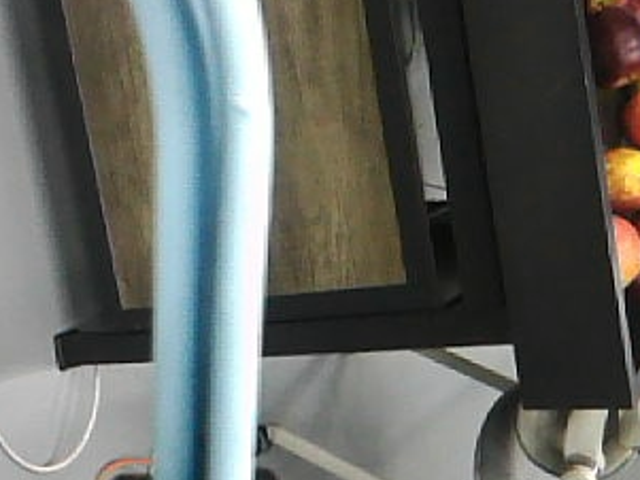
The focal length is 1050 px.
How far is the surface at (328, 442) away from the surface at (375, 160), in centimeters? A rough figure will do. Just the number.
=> 105
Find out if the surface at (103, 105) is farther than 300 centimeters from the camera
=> Nope.
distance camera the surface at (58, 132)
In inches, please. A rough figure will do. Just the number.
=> 57
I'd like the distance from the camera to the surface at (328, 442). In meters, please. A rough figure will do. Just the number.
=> 2.12
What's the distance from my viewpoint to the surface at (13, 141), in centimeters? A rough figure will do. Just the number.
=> 140
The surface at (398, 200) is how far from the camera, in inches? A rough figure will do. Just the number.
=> 47
